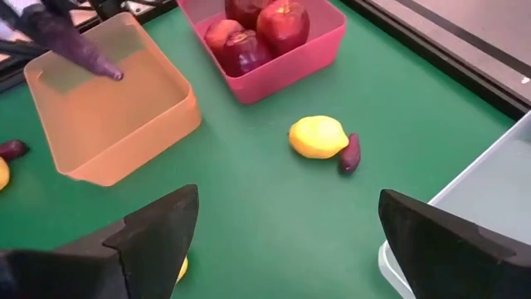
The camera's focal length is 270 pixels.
Out of the lemon at (x=318, y=137) and the purple eggplant at (x=351, y=153), which is larger in reality? Answer: the lemon
Would the purple eggplant at (x=351, y=153) have to shift to the right or to the left to be centred horizontally in the shot? Answer: left
how far and which way, in camera directions (left/right, up/down, forward/back), is the purple eggplant at (x=351, y=153) from the lemon at (x=318, y=137)? Answer: right by 1.6 inches; down by 0.7 inches; forward by 0.1 inches
